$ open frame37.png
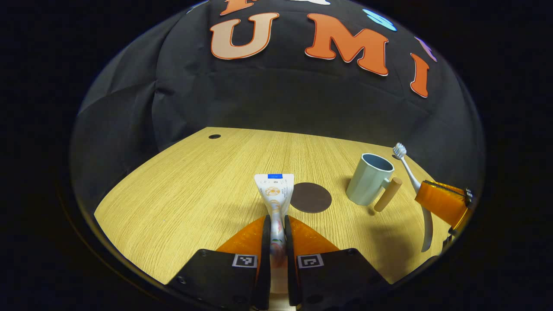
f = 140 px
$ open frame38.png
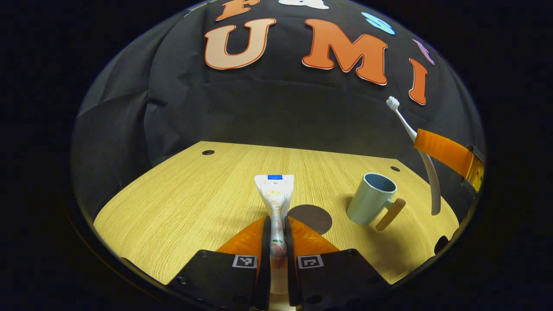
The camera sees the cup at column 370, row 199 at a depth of 17.5 centimetres.
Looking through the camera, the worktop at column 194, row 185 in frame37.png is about 27.6 centimetres away.
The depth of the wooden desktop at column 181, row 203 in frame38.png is 21.6 centimetres.
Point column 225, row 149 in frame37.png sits 42.6 centimetres from the camera.
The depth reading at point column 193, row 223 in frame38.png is 18.0 centimetres.
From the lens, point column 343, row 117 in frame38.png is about 44.6 centimetres away.
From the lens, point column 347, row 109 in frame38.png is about 42.5 centimetres away.
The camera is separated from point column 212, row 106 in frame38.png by 44.9 centimetres.
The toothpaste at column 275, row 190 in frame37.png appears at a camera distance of 14.7 centimetres.
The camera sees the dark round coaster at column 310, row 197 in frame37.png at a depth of 27.2 centimetres.
